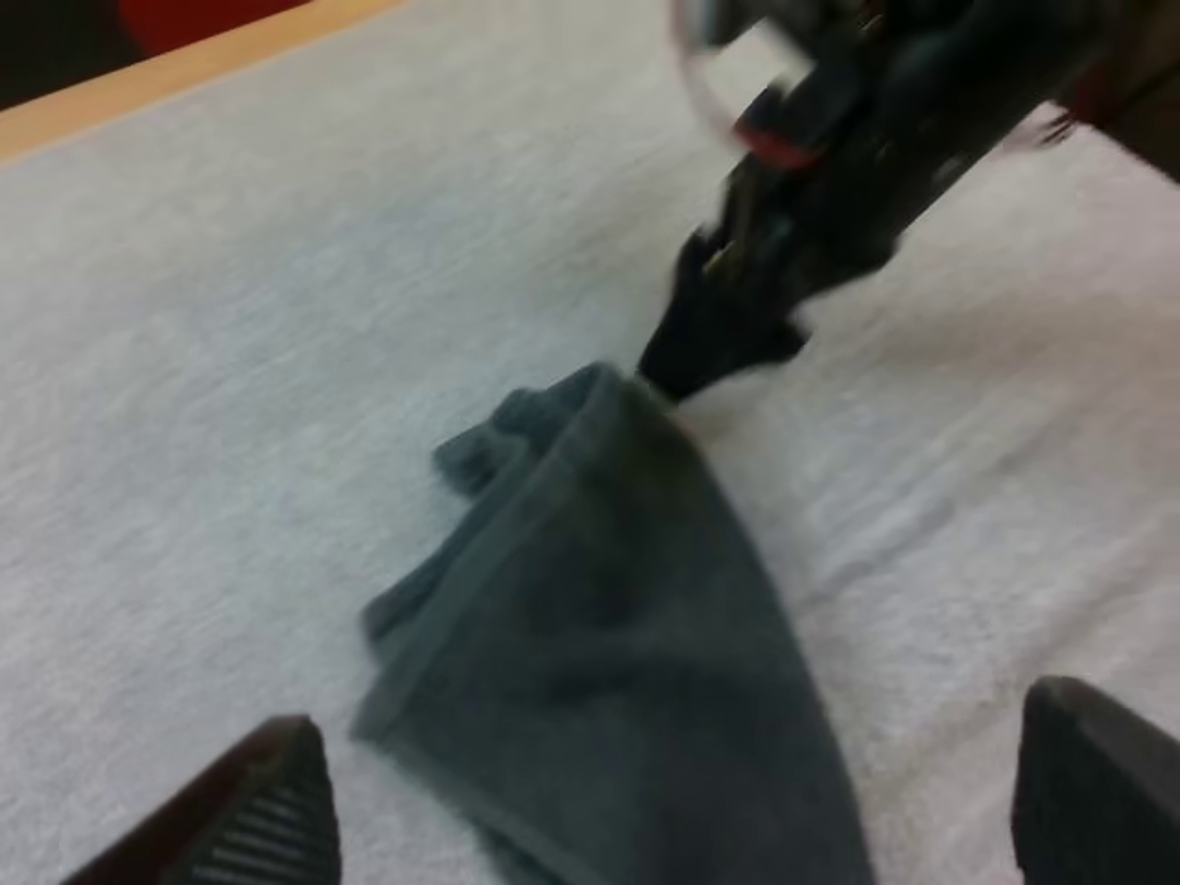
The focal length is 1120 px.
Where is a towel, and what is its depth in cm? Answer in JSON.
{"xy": [609, 684], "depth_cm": 38.7}
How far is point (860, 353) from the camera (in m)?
0.513
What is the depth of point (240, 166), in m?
0.539
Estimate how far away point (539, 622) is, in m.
0.394
